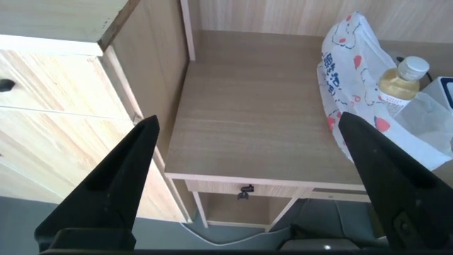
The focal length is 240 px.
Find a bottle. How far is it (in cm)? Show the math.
Pixel: (400, 78)
Opposite edges: (390, 69), (415, 95)
Span in pixels = √((415 - 390)² + (95 - 69)²) = 36 px
Real span ≈ 5.9 cm
Depth = focal length × real span / span in pixels = 240 × 5.9 / 36 = 39.3 cm
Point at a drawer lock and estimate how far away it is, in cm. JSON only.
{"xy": [243, 195], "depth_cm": 49.5}
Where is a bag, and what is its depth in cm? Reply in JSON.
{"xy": [356, 62], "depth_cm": 44.4}
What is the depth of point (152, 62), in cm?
41.0
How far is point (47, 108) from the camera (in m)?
0.38
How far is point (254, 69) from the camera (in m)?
0.61
